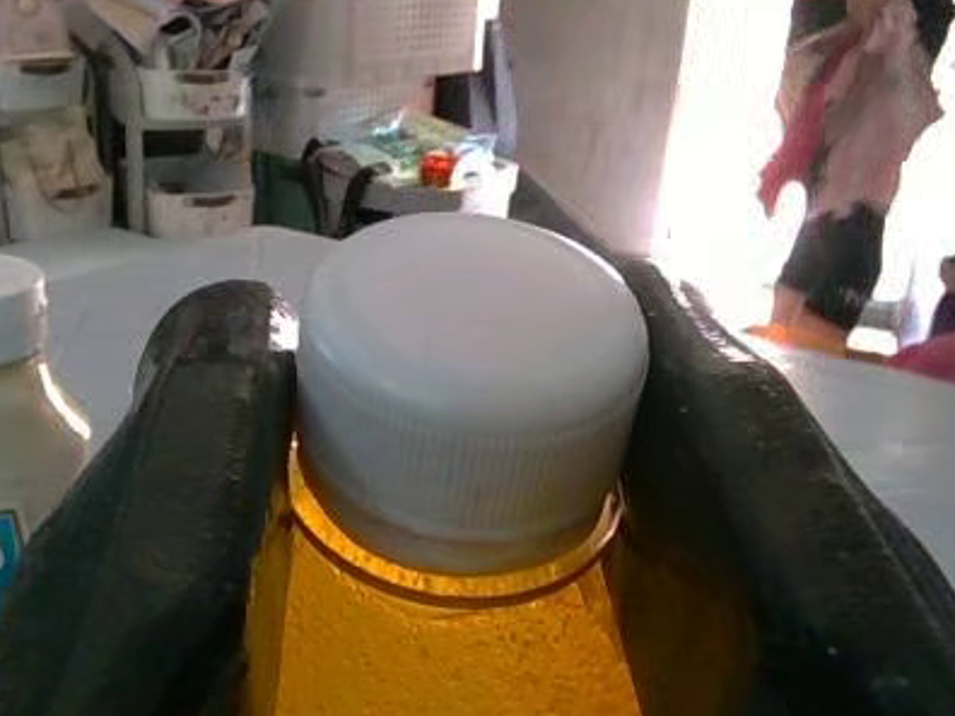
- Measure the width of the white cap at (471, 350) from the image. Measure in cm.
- Looks like 2.5 cm.
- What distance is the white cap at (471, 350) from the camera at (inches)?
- Estimated at 2.8 in.
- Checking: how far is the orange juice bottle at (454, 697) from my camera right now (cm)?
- Looks like 7.9 cm.
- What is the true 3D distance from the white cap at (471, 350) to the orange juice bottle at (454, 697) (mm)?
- Roughly 30 mm in a straight line.
